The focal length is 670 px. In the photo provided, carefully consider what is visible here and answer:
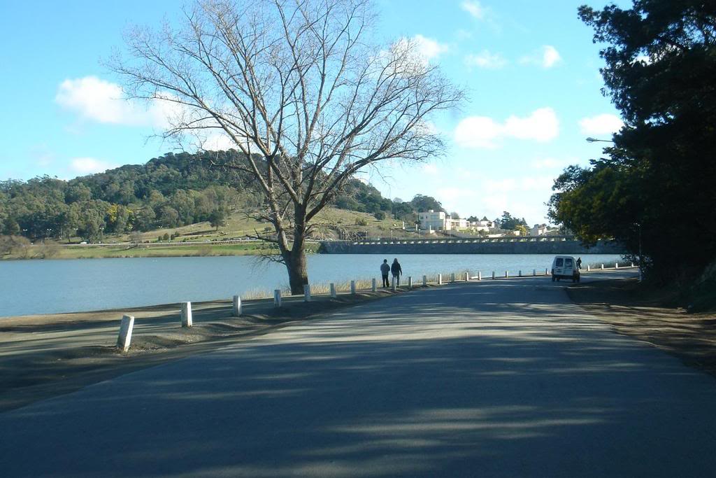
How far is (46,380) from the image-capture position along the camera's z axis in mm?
11234

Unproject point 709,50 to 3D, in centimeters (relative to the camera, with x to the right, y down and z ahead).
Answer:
(808, -434, 1534)

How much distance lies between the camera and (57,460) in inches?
243

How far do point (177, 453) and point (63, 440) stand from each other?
1.44 meters

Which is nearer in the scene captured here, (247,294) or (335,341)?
(335,341)

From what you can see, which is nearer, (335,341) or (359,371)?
(359,371)

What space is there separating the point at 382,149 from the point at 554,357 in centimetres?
1889

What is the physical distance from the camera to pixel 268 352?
1240cm

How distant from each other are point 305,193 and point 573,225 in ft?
58.7

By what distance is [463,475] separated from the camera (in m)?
5.53

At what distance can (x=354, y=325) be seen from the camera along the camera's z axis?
1758 cm

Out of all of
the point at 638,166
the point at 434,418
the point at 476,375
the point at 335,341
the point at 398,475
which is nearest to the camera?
the point at 398,475

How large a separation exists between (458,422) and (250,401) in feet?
8.75

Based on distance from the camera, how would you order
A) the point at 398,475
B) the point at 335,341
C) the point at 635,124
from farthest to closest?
the point at 635,124 > the point at 335,341 > the point at 398,475

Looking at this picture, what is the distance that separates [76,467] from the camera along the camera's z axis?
5949 mm

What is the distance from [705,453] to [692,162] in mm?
14902

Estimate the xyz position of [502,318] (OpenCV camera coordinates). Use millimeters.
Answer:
(4161, 2277, 19219)

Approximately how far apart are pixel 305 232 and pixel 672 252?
16760 mm

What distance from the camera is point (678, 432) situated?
686 cm

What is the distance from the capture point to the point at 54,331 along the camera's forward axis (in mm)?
19516

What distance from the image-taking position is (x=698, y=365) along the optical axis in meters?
11.1

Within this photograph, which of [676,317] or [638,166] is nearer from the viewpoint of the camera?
[676,317]

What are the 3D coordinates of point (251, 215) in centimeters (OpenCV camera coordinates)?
(-506, -110, 3166)
